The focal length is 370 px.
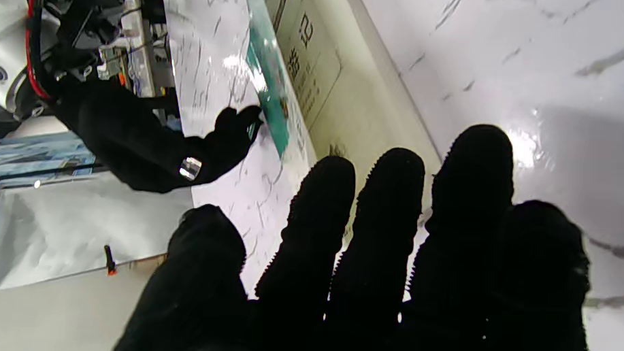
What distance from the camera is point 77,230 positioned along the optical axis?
2277 mm

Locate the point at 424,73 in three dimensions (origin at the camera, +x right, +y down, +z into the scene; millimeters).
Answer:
(49, -43, 160)

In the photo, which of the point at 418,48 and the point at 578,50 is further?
the point at 418,48

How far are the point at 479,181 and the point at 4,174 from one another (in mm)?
1796

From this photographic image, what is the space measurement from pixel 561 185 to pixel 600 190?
0.01 meters

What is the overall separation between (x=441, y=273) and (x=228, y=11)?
1.281 feet

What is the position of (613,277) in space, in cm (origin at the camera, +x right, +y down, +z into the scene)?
(8.8, 3.0, 10.1)

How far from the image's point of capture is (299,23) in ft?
0.78

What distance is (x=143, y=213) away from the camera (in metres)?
2.39

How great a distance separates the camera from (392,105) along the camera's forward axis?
0.556 ft

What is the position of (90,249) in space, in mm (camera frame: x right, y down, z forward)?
(-1205, 408, 2080)

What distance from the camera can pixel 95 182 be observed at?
9.284ft

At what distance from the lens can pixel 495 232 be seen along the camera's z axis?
0.08 m

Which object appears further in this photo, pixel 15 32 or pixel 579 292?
pixel 15 32

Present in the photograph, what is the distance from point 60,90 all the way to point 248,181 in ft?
0.67

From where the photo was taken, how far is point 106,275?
1.09 m

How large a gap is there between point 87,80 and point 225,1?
173 millimetres

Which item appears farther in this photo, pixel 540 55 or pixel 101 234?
pixel 101 234

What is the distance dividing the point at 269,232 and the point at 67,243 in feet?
7.30

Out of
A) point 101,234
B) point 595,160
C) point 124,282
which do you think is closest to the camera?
point 595,160

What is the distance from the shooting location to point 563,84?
4.23 inches

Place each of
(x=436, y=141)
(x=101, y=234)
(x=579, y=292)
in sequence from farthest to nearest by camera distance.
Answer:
1. (x=101, y=234)
2. (x=436, y=141)
3. (x=579, y=292)

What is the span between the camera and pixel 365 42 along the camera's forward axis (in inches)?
7.14
